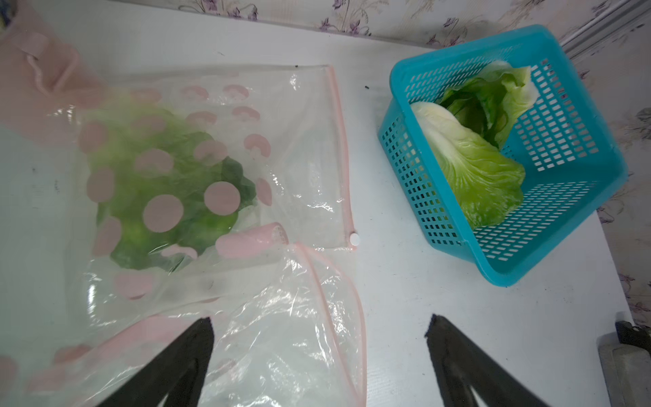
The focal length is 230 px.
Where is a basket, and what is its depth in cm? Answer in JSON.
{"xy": [561, 143], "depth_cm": 39.8}
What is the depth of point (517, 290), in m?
0.381
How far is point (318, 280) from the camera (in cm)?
29.3
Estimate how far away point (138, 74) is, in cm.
28.8
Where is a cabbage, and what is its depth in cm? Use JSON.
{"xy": [485, 177], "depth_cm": 28.6}
